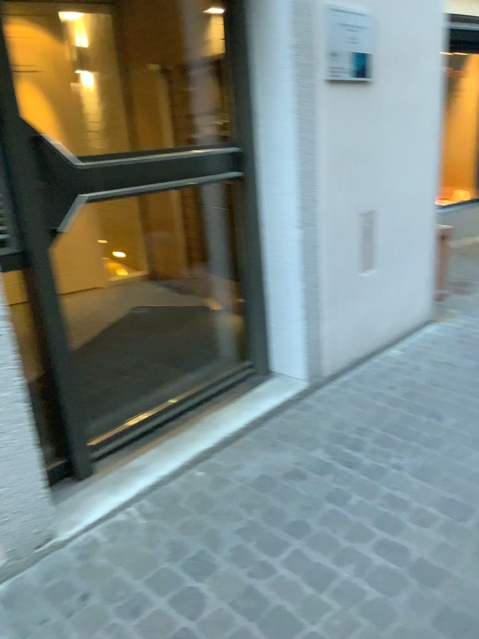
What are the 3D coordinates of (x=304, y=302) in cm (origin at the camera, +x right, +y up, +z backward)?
(31, 5, -249)

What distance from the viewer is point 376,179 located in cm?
281

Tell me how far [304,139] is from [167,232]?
2.23m

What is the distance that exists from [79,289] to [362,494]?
3384 millimetres

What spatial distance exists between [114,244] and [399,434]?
3.22 m

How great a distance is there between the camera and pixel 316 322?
2596 millimetres

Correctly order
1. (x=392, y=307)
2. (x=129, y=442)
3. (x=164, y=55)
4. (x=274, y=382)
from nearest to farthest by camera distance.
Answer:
(x=129, y=442) < (x=274, y=382) < (x=392, y=307) < (x=164, y=55)

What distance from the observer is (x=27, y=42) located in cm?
401

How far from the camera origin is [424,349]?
10.2 ft

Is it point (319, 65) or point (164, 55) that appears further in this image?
point (164, 55)

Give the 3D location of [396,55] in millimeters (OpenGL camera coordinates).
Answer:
(816, 1328, -2744)

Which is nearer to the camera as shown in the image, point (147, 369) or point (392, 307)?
point (147, 369)

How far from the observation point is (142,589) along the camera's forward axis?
1.52 meters

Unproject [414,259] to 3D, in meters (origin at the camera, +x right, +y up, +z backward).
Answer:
(1.09, 0.33, -3.29)

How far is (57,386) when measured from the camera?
185 cm

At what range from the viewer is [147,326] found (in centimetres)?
365

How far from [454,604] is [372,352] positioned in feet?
5.63

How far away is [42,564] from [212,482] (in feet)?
2.09

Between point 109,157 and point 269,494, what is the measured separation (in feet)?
4.48

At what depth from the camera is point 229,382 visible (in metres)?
2.59

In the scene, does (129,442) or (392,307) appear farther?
(392,307)

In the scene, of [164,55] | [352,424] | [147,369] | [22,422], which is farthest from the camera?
[164,55]

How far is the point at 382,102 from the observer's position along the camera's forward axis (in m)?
2.74
